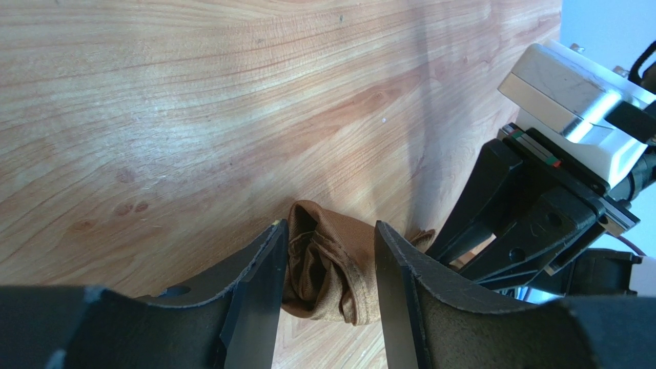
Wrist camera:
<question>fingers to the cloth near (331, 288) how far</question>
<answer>About 2.5 centimetres.</answer>
